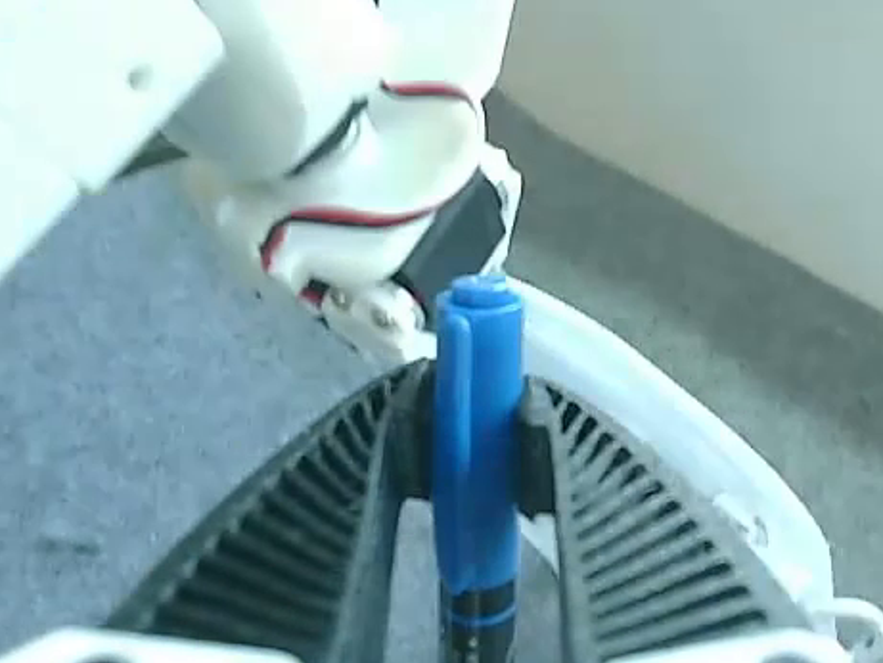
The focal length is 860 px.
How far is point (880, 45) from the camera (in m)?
0.48
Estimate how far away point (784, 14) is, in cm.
51.9
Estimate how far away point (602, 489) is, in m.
0.10
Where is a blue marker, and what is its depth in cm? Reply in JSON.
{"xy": [477, 389], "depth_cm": 11.9}
